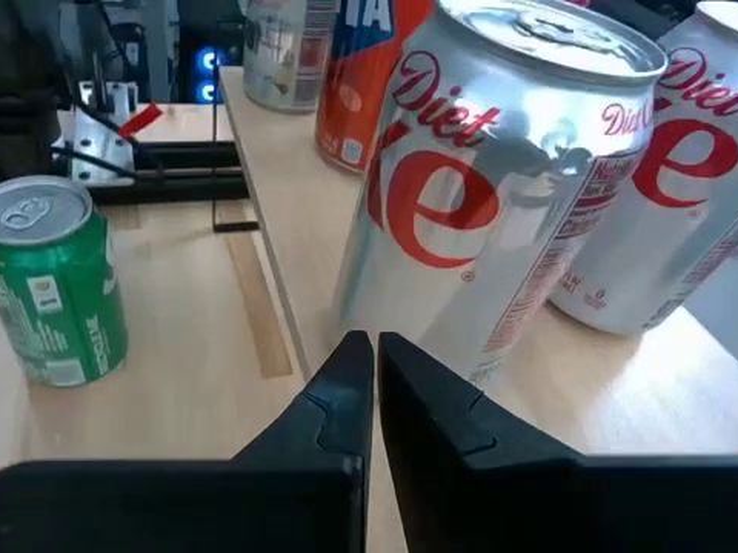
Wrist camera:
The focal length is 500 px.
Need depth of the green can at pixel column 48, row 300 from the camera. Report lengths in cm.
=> 24.2
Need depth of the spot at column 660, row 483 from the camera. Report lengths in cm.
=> 3.6
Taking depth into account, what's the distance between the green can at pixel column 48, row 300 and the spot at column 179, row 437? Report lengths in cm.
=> 11.3
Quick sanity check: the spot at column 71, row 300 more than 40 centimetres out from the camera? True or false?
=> false
